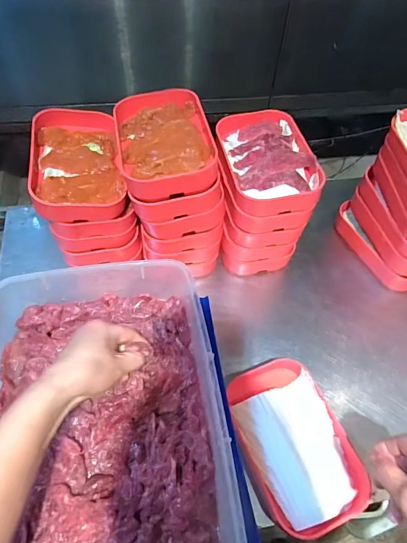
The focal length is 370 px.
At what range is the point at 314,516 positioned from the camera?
0.416m

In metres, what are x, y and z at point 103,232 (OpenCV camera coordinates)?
(-0.139, -0.054, 0.522)

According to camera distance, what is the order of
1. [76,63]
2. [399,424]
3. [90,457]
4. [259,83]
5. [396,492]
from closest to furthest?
[396,492]
[90,457]
[399,424]
[259,83]
[76,63]

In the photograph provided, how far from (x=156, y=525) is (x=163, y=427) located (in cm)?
9.0

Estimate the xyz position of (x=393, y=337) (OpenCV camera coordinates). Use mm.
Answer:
(295, 102, 580)

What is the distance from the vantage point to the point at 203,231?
0.532 m

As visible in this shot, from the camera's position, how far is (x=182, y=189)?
0.468m

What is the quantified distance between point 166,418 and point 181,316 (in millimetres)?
131

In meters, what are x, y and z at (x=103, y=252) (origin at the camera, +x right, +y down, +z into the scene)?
(-0.152, -0.029, 0.571)

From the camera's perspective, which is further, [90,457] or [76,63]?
[76,63]

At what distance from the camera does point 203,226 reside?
1.720 ft

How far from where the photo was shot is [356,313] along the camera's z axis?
602mm

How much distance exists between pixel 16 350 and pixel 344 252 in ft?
1.780

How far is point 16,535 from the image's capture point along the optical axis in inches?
14.16

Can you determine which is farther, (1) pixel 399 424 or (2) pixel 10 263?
(2) pixel 10 263

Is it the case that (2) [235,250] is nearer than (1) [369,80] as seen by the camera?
Yes

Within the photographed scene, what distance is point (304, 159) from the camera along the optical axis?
53.0 centimetres

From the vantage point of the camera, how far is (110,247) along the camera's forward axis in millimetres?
556

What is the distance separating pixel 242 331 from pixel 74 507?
1.012 ft

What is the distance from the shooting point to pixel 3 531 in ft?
0.901

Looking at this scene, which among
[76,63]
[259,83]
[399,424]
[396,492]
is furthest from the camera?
[76,63]

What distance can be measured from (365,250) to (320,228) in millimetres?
91

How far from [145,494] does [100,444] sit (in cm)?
7.5
